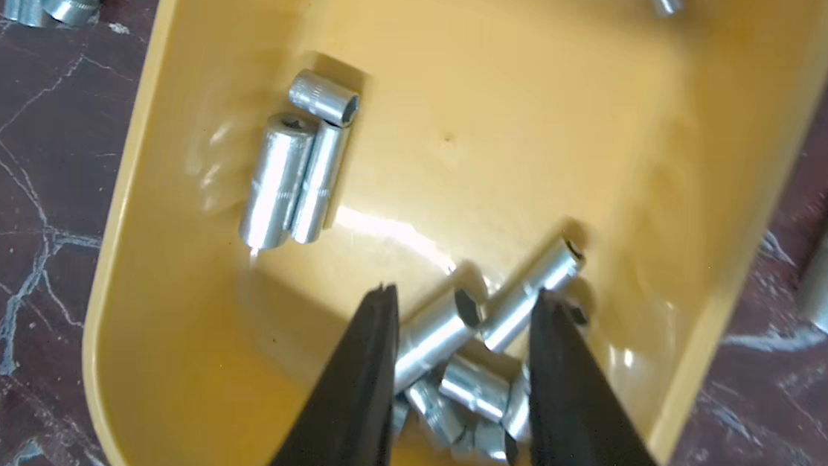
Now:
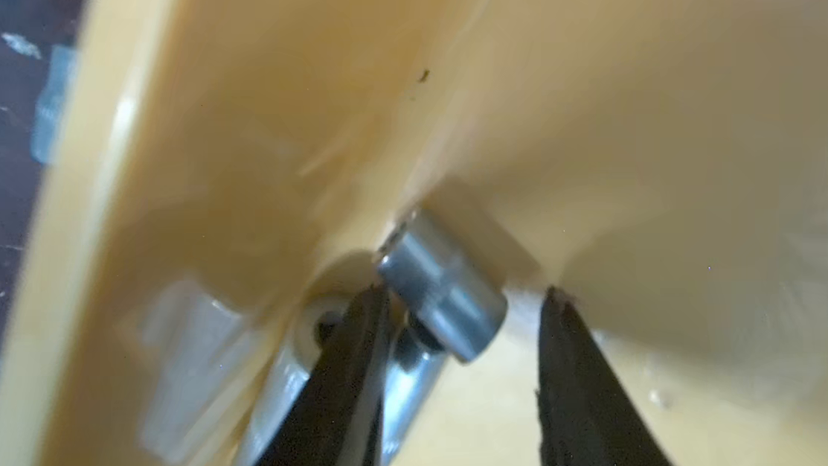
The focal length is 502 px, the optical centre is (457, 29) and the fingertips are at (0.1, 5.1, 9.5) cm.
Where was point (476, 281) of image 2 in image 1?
[334, 85]
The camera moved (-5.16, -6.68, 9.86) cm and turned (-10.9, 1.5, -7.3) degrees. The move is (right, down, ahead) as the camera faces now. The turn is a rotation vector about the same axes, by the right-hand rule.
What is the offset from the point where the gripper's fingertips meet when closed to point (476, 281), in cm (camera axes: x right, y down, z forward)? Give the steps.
Same point in image 1: (334, 85)
Lens distortion: small
Without the rotation = (334, 85) rotated by (10.9, -1.5, 7.3) degrees = (320, -28)
Shift in y = -28 − 281 = -309 px
Pixels from centre = -28 − 29 = -57 px
Depth = (focal length × move down − pixels from centre × move ahead) ÷ shift = (502 × (-6.68) − (-57) × 9.86) ÷ (-309) = (-3353.36 − (-562.02)) ÷ (-309) = -2791.34 ÷ (-309) = 9.0 cm
Right of the camera ≈ 0.3 cm
Down from the camera ≈ 4.2 cm
Offset = (right, down, depth) − fingertips = (0.3, 4.2, 9.0) − (0.1, 5.1, 9.5) = (0.2, -0.9, -0.5) cm
Between the fingers? yes
